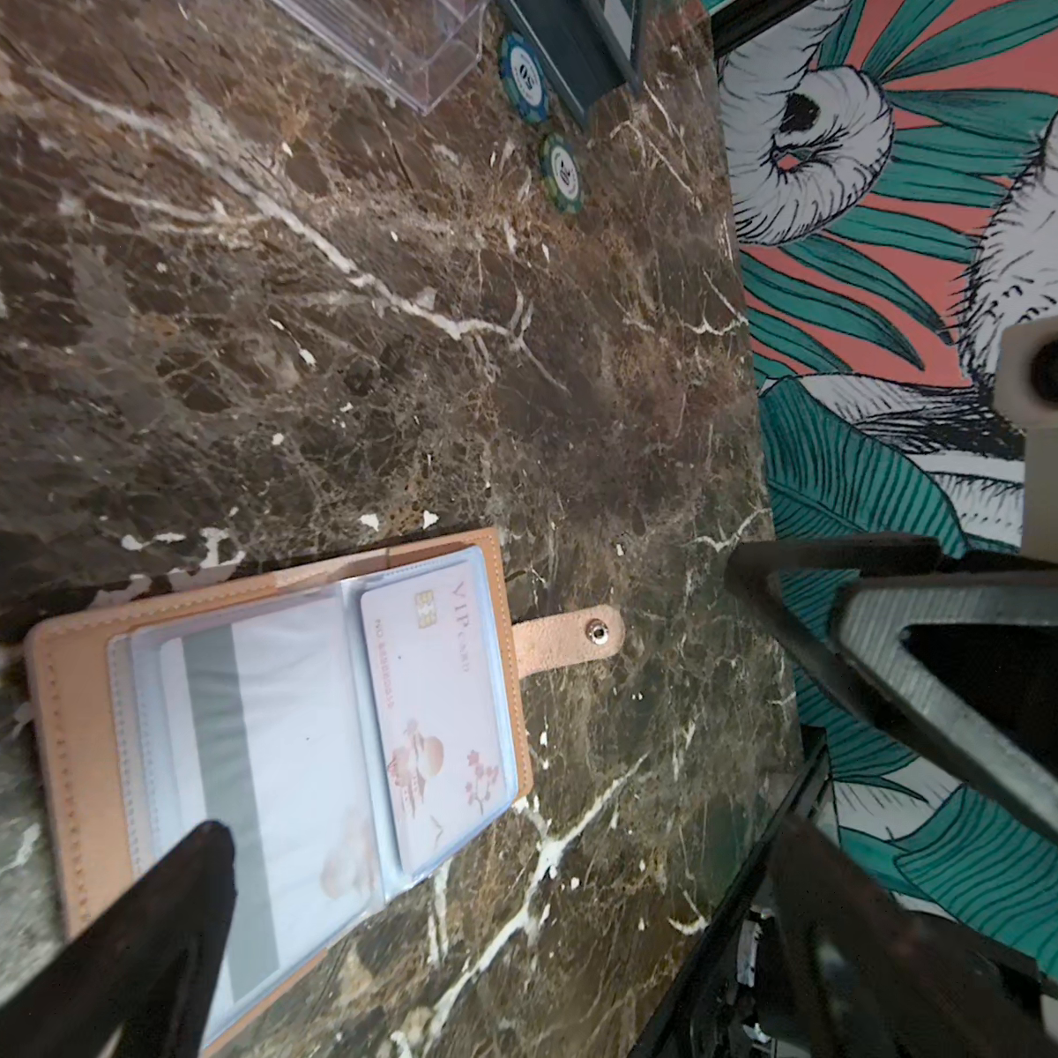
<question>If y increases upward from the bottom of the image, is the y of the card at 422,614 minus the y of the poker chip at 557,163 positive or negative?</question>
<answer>negative</answer>
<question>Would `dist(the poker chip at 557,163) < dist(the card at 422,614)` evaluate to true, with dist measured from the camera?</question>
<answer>no</answer>
